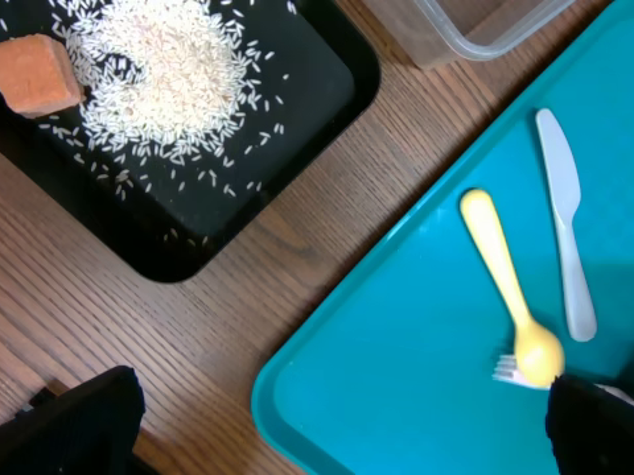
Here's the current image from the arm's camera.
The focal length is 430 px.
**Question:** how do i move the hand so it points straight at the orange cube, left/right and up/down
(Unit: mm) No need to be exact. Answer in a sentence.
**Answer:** Move 175mm to the left and 57mm up.

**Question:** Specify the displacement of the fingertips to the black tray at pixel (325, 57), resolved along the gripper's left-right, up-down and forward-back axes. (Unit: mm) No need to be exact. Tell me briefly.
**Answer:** Should be 13mm to the left, 56mm up and 223mm forward.

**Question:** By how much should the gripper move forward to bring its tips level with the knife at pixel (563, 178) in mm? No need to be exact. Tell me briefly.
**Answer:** Something like 215mm.

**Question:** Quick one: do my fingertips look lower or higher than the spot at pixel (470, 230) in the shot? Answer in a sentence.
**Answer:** In the shot, the fingertips appear lower than the spot at pixel (470, 230).

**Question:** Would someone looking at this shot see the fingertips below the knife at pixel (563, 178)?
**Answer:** Yes.

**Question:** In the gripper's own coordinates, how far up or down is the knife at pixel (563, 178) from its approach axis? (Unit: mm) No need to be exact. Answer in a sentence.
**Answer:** In the end effector's frame, the vertical correction needed to align with the knife at pixel (563, 178) is 21mm down.

